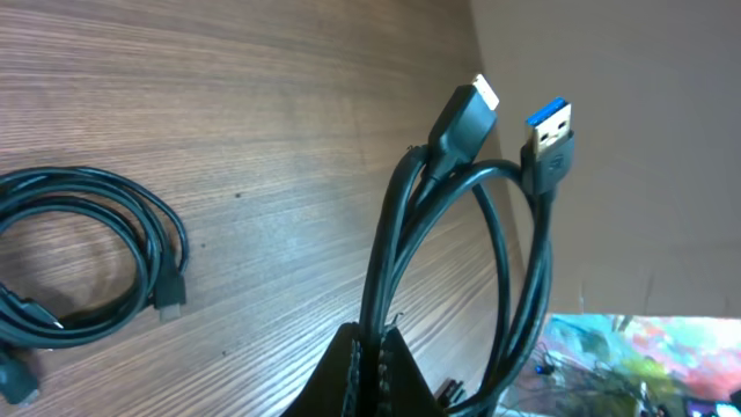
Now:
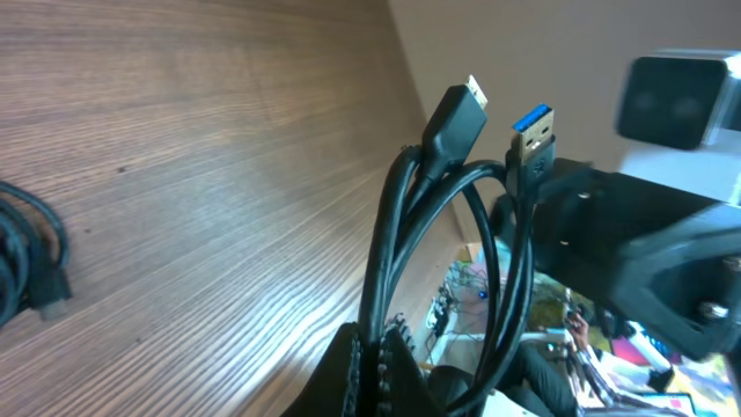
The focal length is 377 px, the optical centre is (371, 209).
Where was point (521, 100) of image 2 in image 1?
[610, 172]
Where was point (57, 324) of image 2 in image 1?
[166, 325]
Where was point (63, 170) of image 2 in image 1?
[195, 190]
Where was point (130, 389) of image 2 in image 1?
[209, 398]
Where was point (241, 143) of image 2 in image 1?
[336, 183]
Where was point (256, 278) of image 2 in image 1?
[330, 313]
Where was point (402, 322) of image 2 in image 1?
[460, 385]
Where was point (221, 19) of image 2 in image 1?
[337, 72]
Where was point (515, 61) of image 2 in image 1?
[608, 133]
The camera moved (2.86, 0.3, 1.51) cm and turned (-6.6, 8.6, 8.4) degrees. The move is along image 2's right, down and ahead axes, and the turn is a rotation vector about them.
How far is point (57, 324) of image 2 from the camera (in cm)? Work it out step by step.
In image 1: (166, 325)
Lens distortion: small
Corrected for the turn = (166, 325) rotated by (6.6, -8.6, -8.4) degrees = (113, 322)
Shift in x = 113 - 57 = 56 px
Pixels from centre = 113 - 371 = -258 px
Depth = (focal length * move right - pixels from centre * move ahead) / shift = (377 * 2.86 - (-258) * 1.51) / 56 = (1078.22 - (-389.58)) / 56 = 1467.8 / 56 = 26.2 cm
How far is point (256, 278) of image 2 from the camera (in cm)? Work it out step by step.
In image 1: (330, 313)
Lens distortion: small
Corrected for the turn = (330, 313) rotated by (6.6, -8.6, -8.4) degrees = (286, 279)
Shift in x = 286 - 256 = 30 px
Pixels from centre = 286 - 371 = -85 px
Depth = (focal length * move right - pixels from centre * move ahead) / shift = (377 * 2.86 - (-85) * 1.51) / 30 = (1078.22 - (-128.35)) / 30 = 1206.57 / 30 = 40.2 cm
